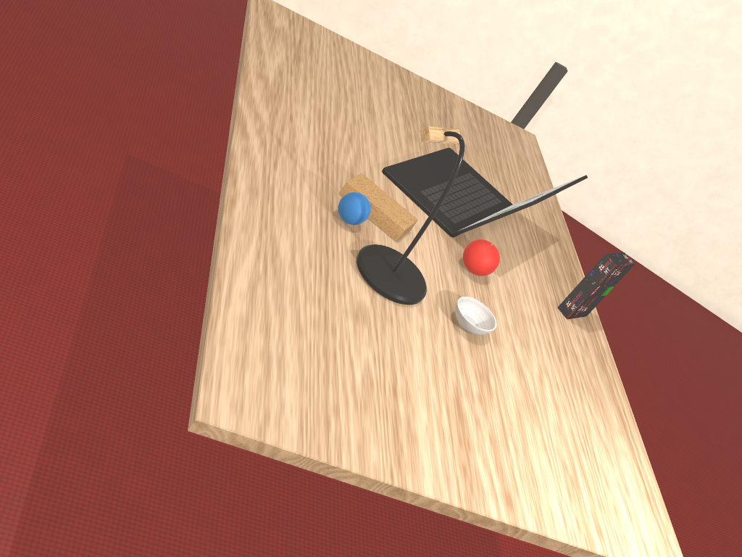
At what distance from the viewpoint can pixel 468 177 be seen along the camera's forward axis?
2369 millimetres

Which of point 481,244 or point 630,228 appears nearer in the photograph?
point 481,244

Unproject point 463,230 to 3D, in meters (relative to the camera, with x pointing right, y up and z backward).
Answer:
(0.205, 0.107, -2.101)

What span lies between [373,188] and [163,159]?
4.857ft

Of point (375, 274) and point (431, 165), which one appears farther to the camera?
point (431, 165)

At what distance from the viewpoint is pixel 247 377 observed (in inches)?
57.42

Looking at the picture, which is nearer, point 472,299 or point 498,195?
point 472,299

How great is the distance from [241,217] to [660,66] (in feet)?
10.278

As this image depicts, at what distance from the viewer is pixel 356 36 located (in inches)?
182.12

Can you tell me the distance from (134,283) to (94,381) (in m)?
0.419

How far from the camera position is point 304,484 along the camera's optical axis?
2544mm

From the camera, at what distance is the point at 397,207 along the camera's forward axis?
201.7cm

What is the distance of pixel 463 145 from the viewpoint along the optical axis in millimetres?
1726

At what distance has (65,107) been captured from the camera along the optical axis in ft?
10.539

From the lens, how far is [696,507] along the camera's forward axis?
136.31 inches

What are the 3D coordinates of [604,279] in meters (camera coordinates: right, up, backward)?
(0.510, -0.002, -2.063)

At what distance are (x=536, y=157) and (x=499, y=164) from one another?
0.739 feet
